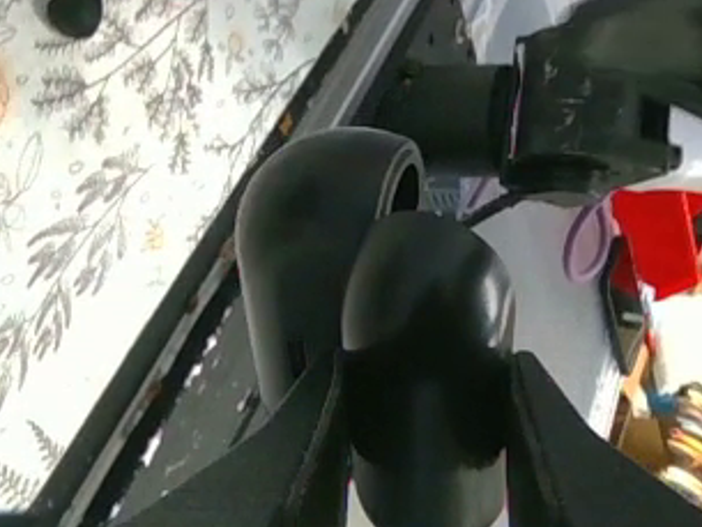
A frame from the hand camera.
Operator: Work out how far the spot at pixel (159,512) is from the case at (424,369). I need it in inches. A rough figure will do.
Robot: around 2 inches
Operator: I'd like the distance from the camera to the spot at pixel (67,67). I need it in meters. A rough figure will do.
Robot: around 0.35 meters
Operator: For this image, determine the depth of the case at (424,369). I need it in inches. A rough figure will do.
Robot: around 5 inches
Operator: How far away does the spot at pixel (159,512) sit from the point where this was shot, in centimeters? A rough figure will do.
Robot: around 9 centimeters
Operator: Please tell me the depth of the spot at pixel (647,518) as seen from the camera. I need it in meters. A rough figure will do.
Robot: around 0.08 meters
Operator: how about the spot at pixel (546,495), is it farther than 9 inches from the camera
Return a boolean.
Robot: false
